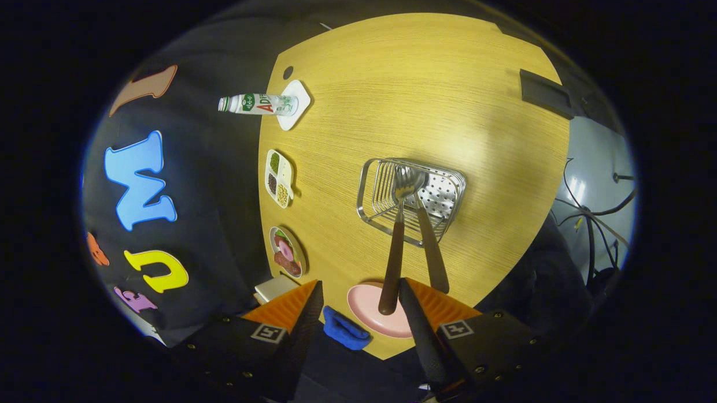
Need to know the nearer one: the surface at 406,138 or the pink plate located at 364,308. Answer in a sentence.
The surface at 406,138 is nearer the lens.

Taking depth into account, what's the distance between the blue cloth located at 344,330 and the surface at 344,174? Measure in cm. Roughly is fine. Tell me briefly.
Somewhere around 48 cm.

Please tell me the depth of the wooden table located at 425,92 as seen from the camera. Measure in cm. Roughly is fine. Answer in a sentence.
Its depth is about 21 cm.

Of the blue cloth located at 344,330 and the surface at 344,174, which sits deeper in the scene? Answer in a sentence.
The more distant is the blue cloth located at 344,330.

